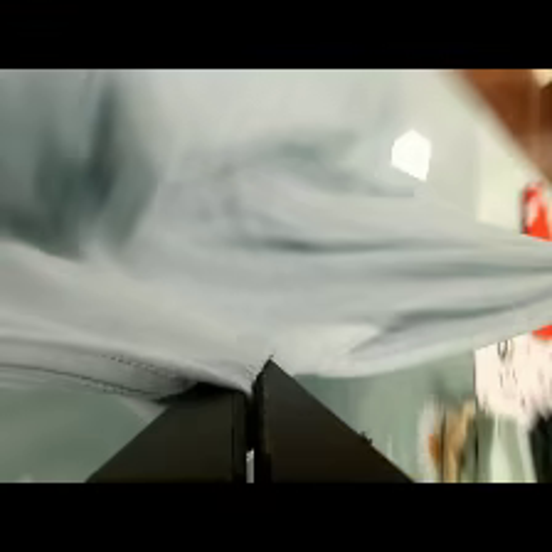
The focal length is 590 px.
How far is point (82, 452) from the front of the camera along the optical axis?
15.02 inches
